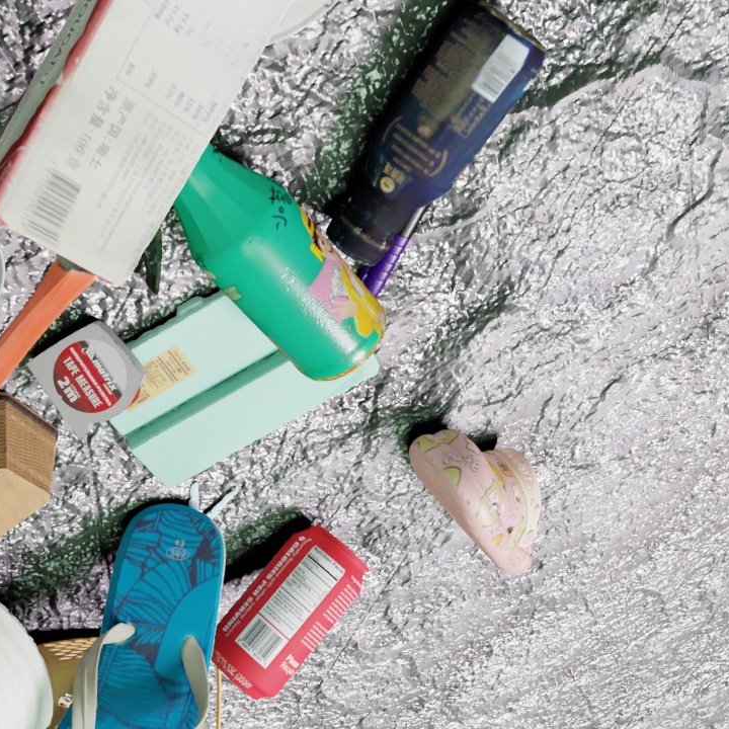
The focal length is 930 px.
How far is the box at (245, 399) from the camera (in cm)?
65.1
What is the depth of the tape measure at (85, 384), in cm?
60.1
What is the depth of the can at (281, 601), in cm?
78.3
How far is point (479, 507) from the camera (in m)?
0.748
